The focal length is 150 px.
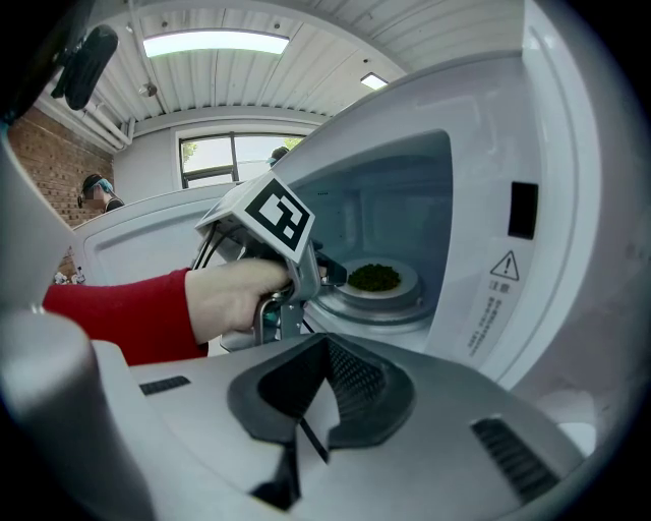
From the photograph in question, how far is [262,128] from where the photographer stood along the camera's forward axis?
1673mm

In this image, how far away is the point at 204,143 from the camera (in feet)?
4.76

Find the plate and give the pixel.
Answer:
[405, 280]

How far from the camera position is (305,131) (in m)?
1.96

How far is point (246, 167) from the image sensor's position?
181.3cm

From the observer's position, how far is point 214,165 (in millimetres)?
1596

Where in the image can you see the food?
[375,275]

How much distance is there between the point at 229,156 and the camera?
1655 millimetres

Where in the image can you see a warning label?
(497, 271)

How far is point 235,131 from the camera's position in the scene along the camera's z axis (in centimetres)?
156.7
